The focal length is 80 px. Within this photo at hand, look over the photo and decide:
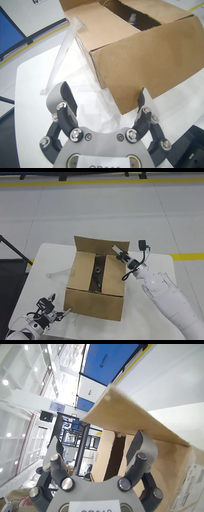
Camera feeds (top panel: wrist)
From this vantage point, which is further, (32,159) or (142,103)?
(32,159)

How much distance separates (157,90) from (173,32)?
117 mm

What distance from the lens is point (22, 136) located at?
0.222 meters

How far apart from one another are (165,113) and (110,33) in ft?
0.865

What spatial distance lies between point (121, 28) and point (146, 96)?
0.491 feet

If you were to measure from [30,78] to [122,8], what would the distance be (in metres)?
0.486

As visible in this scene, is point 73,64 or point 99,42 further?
point 73,64

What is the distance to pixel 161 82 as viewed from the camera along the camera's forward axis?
0.146 meters

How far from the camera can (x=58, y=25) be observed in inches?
69.27

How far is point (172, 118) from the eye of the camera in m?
0.208

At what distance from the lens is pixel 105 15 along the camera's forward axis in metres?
0.192

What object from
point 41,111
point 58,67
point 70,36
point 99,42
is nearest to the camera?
point 99,42

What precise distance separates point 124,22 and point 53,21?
2.265 meters

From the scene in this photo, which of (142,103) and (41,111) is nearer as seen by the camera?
(142,103)

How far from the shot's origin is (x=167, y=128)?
19.8cm

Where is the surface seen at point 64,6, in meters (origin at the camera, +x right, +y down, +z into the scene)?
(-0.123, -0.242, 0.218)

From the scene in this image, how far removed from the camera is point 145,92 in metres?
0.108

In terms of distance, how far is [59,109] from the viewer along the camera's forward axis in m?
0.071

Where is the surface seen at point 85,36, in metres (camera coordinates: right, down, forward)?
(-0.037, -0.097, 0.153)

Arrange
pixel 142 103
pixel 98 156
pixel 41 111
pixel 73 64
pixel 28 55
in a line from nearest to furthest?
pixel 98 156, pixel 142 103, pixel 41 111, pixel 73 64, pixel 28 55

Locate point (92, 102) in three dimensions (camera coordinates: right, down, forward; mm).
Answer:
(-37, 61, 252)

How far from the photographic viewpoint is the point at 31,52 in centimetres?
143.6

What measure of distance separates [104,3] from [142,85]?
1.009ft
